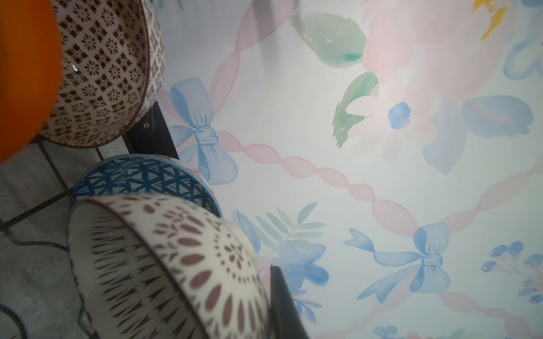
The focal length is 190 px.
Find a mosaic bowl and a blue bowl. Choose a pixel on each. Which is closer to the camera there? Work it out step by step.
Mosaic bowl: pixel (110, 32), depth ≈ 14.2 cm
Blue bowl: pixel (129, 173), depth ≈ 16.5 cm
Comparison: 14.2 < 16.5
Closer to the camera: mosaic bowl
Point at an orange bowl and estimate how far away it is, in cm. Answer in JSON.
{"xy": [31, 48], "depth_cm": 5.6}
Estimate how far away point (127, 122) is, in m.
0.11
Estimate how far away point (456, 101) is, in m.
0.23
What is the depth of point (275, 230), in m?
0.32
